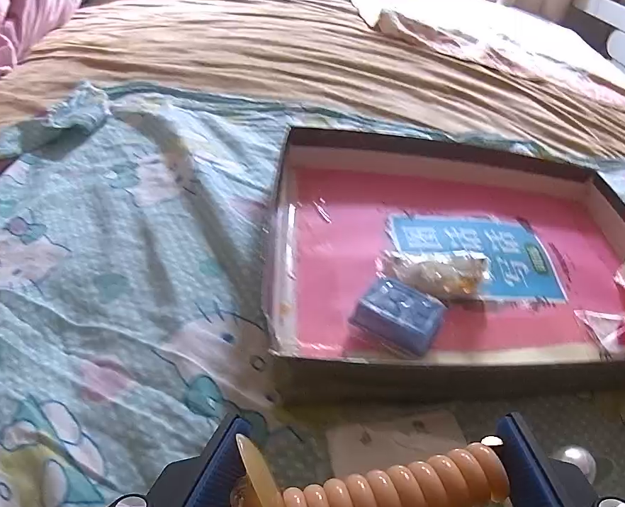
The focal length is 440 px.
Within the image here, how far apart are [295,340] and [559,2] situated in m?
2.954

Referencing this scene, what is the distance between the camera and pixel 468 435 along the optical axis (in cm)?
19.0

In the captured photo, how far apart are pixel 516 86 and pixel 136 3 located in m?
0.972

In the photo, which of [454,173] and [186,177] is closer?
[186,177]

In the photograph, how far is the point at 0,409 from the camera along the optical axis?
174 millimetres

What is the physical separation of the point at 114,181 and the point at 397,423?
0.964ft

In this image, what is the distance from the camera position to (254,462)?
9.5 centimetres

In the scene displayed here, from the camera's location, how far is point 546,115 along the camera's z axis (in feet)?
1.782

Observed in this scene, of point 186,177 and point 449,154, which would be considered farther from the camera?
point 449,154

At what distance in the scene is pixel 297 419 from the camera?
0.194 m

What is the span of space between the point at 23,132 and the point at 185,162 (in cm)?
21.9

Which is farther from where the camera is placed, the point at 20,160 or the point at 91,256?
the point at 20,160

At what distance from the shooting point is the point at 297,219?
12.15 inches

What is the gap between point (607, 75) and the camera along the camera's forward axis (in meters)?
0.855

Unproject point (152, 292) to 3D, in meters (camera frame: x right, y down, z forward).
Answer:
(-0.096, 0.021, 0.250)

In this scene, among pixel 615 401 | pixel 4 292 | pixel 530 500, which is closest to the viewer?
pixel 530 500

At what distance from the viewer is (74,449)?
16.7 cm

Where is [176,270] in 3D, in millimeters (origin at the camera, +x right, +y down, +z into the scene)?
(-82, 9, 256)

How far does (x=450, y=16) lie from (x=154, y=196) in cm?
103.8

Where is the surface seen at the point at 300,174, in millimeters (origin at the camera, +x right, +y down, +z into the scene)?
(-10, -64, 350)

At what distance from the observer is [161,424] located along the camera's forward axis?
0.593 feet

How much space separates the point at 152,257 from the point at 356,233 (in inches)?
5.42

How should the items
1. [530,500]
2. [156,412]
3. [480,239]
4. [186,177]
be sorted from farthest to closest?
1. [186,177]
2. [480,239]
3. [156,412]
4. [530,500]
